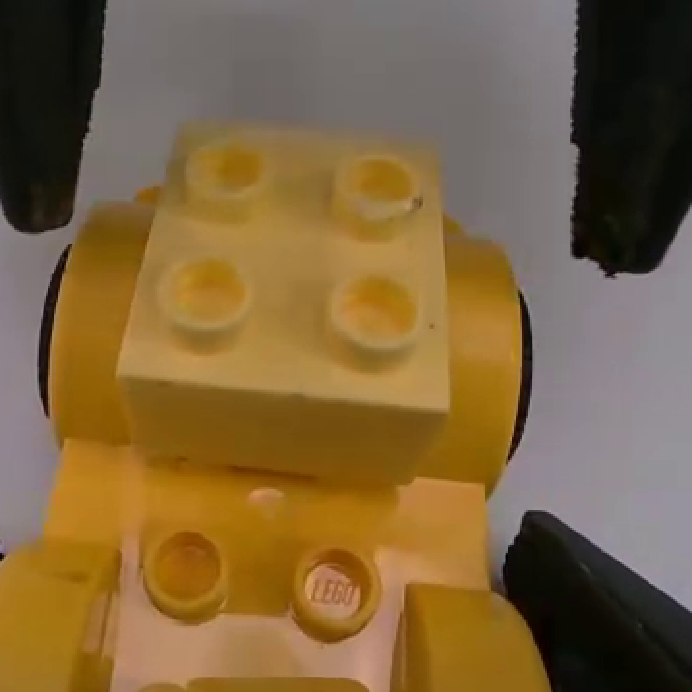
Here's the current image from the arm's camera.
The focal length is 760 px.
Q1. What's the move from fingertips to the pale yellow block at (283, 314), per gripper axis?
Options: right: 0.00 meters; down: 0.04 meters; back: 0.00 meters | right: 0.00 meters; up: 0.04 meters; back: 0.00 meters
A1. right: 0.00 meters; up: 0.04 meters; back: 0.00 meters

